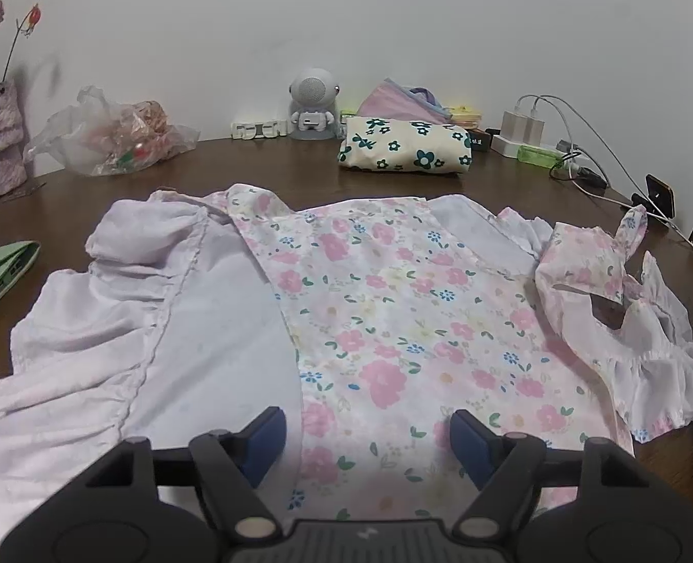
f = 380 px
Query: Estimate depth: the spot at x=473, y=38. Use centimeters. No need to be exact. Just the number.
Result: 61
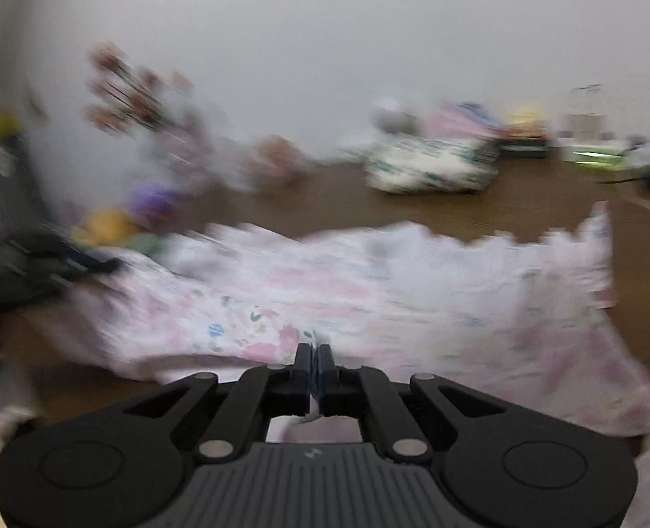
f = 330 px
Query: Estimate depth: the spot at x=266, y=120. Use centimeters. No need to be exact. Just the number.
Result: 85
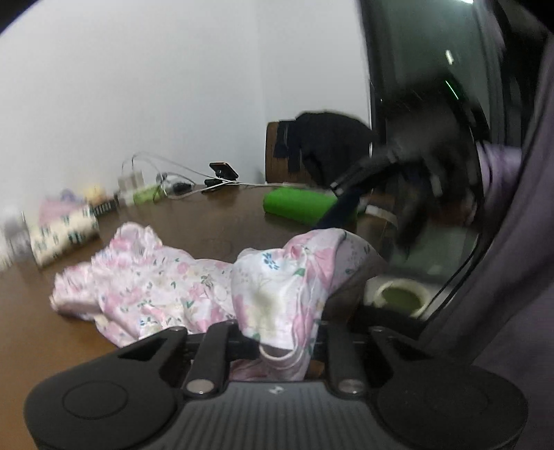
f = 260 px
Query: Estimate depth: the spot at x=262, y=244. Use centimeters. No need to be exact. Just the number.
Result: 33
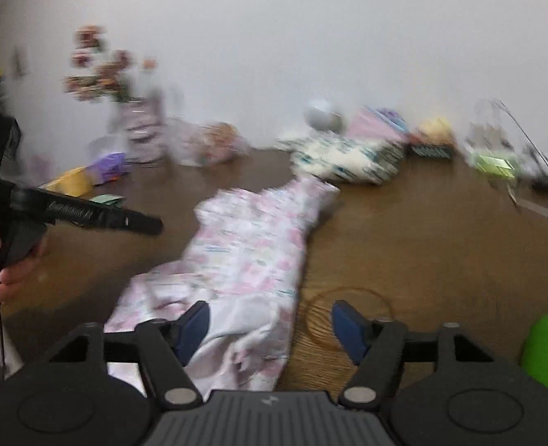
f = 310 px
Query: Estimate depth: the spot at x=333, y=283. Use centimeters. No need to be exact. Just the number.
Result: 27
